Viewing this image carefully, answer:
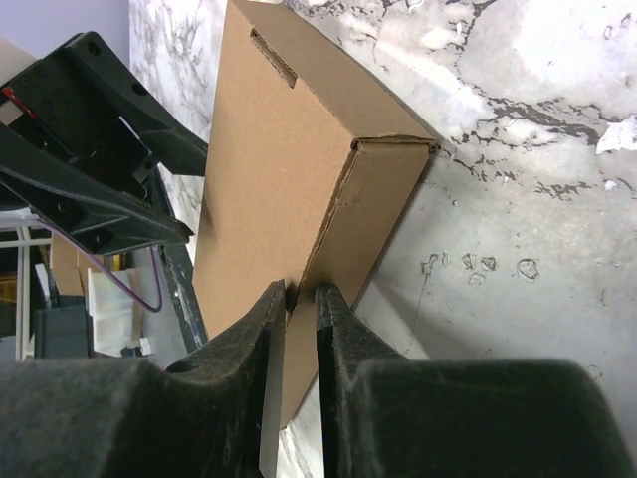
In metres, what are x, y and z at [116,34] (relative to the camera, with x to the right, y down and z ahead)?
(-0.356, -0.361, 0.678)

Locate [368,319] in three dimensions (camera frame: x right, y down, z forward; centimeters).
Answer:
(2.1, 3.3, 16.7)

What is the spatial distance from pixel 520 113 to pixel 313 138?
0.059m

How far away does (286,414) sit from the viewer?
222 mm

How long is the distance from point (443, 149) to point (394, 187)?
19mm

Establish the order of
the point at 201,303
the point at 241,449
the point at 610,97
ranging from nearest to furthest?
the point at 241,449
the point at 610,97
the point at 201,303

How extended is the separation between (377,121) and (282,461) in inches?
9.68

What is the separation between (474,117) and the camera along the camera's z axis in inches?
4.47

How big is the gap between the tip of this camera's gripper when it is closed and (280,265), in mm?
14

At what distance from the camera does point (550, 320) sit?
0.330ft

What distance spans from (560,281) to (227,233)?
16.1 cm

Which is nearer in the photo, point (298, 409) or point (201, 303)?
point (298, 409)

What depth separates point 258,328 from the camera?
0.097m

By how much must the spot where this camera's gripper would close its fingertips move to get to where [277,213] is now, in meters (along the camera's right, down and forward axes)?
(-0.010, -0.029, 0.004)

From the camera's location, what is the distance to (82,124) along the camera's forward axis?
0.814 ft

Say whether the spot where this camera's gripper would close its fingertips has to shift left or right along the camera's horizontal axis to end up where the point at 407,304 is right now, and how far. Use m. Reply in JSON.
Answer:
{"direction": "right", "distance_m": 0.039}

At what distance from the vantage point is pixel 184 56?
1.225 ft

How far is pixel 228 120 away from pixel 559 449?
194 millimetres

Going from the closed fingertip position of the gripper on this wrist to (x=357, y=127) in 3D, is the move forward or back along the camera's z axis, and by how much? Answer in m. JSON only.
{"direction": "back", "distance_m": 0.038}

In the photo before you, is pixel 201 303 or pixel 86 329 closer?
pixel 201 303

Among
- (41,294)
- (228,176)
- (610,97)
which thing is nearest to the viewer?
(610,97)

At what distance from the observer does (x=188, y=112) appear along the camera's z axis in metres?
0.381

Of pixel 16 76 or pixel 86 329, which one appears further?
pixel 86 329

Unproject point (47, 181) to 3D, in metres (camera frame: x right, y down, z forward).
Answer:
(-0.147, -0.032, 0.209)

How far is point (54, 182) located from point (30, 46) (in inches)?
24.30

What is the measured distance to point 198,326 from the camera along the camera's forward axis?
1.430 ft

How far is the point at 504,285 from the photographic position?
0.111 m
